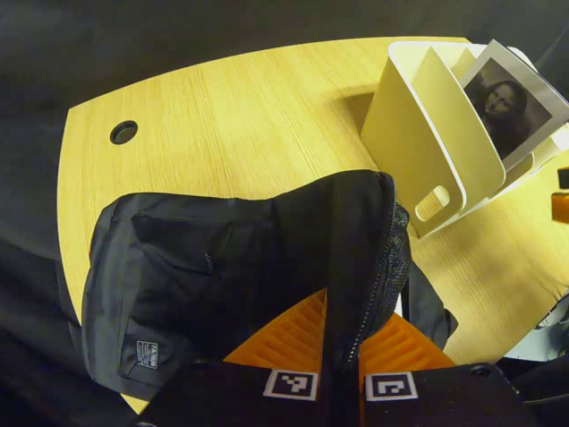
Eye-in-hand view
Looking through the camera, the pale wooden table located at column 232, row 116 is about 48cm away.
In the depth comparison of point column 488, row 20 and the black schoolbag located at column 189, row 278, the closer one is the black schoolbag located at column 189, row 278.
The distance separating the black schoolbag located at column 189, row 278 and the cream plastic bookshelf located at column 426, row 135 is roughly 35cm.
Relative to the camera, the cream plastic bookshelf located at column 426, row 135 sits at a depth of 30cm.
